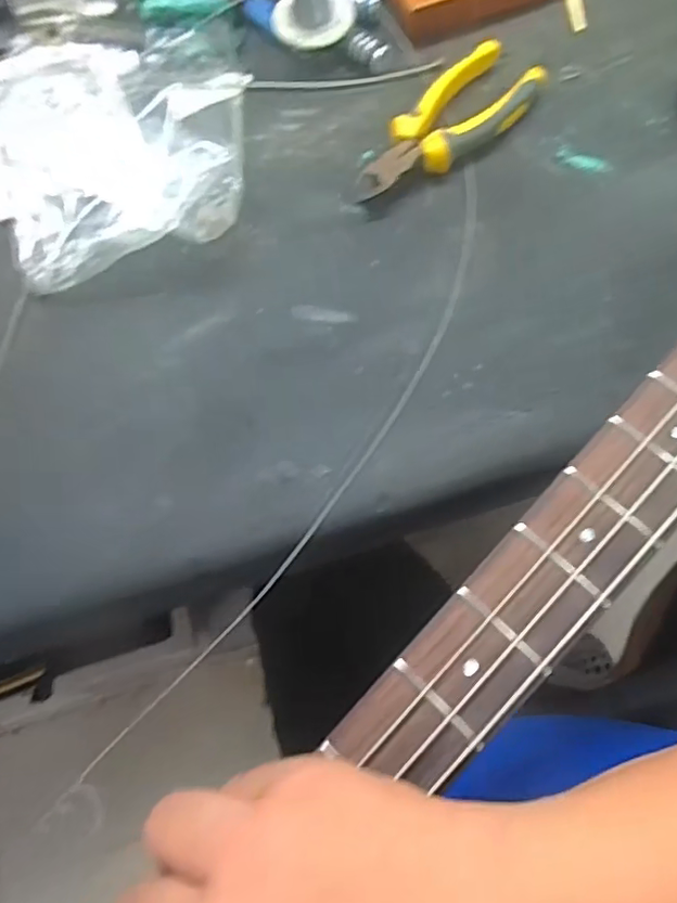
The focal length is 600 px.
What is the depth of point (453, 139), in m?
0.378
